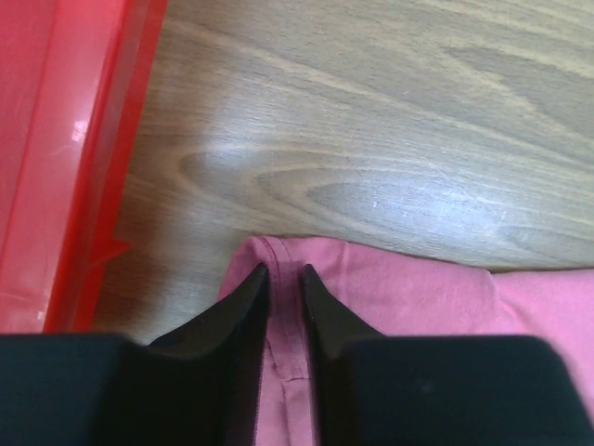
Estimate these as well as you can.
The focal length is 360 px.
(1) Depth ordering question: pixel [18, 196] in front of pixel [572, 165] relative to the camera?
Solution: yes
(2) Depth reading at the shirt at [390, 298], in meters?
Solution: I'd say 0.167 m.
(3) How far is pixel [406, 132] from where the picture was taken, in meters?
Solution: I'd estimate 0.164 m.
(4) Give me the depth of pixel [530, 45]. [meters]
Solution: Approximately 0.164 m.
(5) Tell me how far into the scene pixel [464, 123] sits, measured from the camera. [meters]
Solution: 0.166 m or so.
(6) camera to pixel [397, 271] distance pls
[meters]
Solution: Estimated at 0.167 m.
